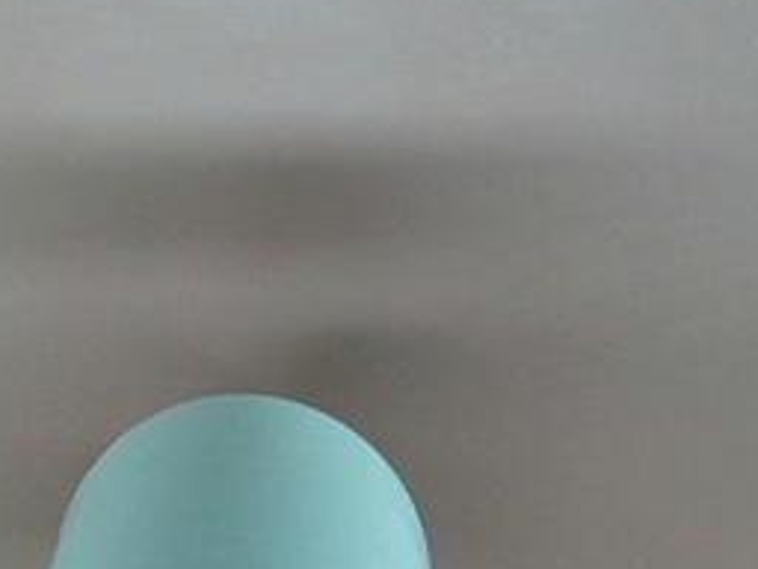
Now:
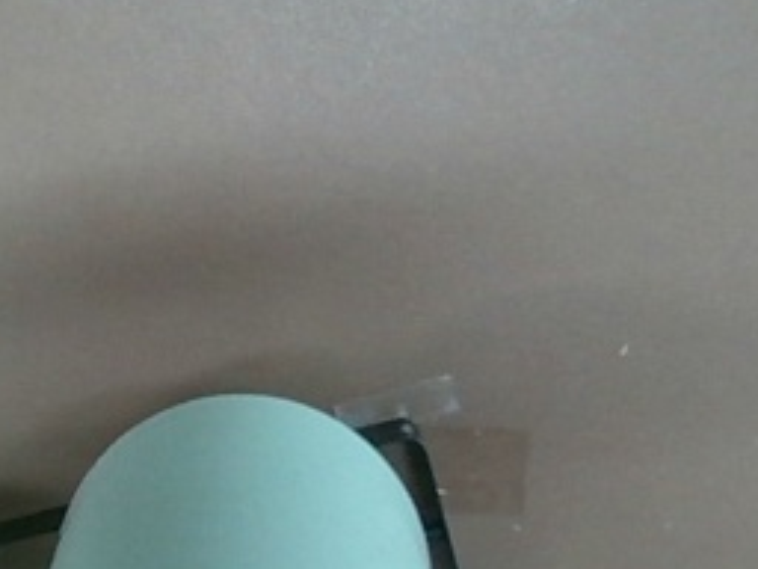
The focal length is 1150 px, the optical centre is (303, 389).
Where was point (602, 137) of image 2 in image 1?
out of view
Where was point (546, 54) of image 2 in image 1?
out of view
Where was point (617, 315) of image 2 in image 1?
out of view
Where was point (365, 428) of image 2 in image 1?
out of view
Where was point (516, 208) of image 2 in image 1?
out of view
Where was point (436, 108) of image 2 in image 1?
out of view
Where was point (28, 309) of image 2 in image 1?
out of view
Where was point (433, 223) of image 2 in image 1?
out of view
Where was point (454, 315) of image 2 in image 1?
out of view
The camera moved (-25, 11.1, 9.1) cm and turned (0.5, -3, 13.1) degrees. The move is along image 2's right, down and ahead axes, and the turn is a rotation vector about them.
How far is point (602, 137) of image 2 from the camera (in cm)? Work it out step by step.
Same point in image 1: out of view, so can't triangulate
Depth by eye ~ 26.9 cm
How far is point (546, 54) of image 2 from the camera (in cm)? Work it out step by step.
Same point in image 1: out of view, so can't triangulate
Depth by eye ~ 26.4 cm
